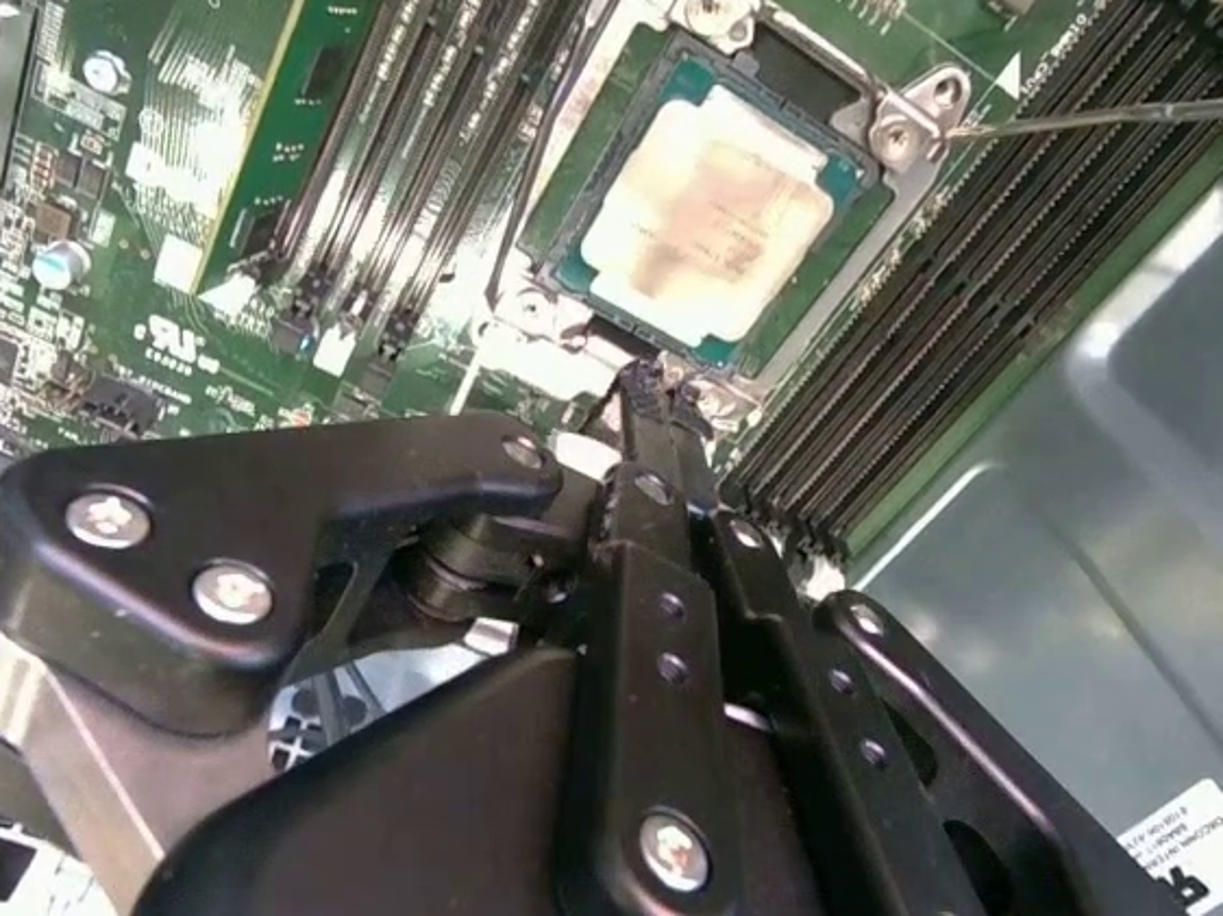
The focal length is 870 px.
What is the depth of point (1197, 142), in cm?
17.6
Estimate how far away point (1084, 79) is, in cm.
17.0
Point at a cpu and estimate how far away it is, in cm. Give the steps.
Location: (710, 192)
Edge pixels: (646, 322), (771, 121)
Size in pixels = sqrt((771 - 646)^2 + (322 - 121)^2) = 237 px
Real size ≈ 4.8 cm
Distance = focal length * real size / size in pixels = 870 * 4.8 / 237 = 17.6 cm
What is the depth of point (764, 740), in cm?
9.0
